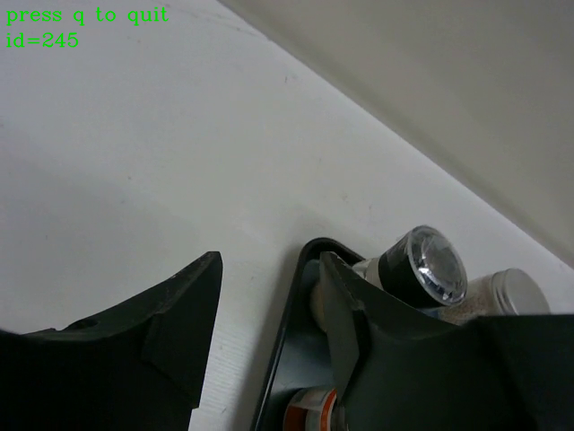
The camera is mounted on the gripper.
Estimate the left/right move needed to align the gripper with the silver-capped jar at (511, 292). 17.8 centimetres right or so.
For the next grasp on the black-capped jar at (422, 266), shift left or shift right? I'd say right.
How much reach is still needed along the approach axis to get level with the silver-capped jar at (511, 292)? Approximately 4.1 centimetres.
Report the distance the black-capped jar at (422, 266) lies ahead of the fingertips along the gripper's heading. Around 4.9 centimetres to go.
